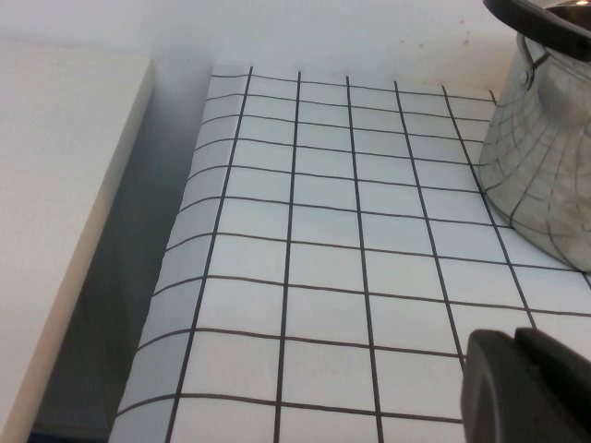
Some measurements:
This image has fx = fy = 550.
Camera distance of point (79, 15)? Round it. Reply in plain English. Around 54 centimeters.
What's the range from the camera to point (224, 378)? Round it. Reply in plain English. 28 centimeters or so.
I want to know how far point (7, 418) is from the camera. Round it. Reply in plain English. Around 26 centimeters.
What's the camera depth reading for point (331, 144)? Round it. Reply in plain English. About 46 centimeters.
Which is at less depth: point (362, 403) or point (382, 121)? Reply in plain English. Point (362, 403) sits closer.
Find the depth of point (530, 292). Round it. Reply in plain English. Depth: 34 centimeters.
